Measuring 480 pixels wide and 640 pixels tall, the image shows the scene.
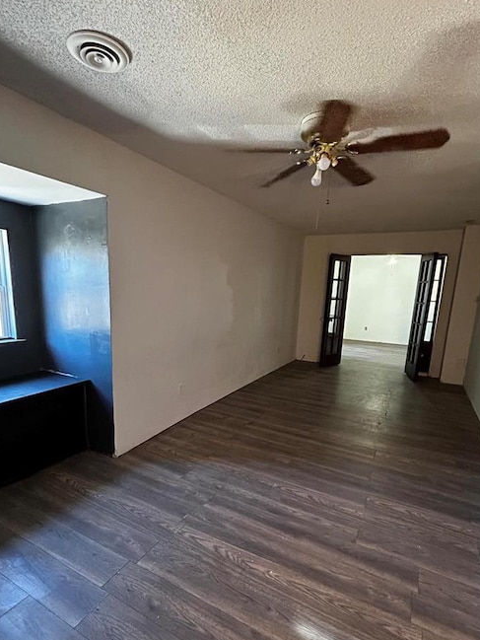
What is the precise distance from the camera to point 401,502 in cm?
223

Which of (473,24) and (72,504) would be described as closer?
(473,24)

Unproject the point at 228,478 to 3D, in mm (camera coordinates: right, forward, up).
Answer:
(-95, 2448, -1232)

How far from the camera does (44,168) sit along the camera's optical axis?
215 centimetres

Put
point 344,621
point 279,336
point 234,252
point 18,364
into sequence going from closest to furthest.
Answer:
point 344,621, point 18,364, point 234,252, point 279,336

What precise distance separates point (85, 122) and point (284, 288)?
3.98m

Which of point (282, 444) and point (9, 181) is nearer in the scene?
point (9, 181)

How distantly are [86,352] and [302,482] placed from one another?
201 cm

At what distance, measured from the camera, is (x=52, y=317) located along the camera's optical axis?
2.86m

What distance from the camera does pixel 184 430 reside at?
3268 mm

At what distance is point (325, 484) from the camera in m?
2.42

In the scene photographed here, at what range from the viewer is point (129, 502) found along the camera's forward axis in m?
2.12

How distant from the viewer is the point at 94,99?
2.00 metres

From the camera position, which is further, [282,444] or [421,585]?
[282,444]

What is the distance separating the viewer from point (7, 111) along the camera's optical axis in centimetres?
194

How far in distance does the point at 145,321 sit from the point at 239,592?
210 centimetres

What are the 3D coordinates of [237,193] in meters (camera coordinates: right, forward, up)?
(-0.04, 3.83, 1.33)

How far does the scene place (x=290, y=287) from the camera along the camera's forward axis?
604 centimetres

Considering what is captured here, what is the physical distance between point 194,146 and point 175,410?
237cm

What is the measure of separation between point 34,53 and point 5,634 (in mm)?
2525

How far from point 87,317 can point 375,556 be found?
256cm

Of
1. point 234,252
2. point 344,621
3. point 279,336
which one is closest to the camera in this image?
point 344,621

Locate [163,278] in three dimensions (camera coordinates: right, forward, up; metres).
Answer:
(-0.70, 3.08, 0.35)
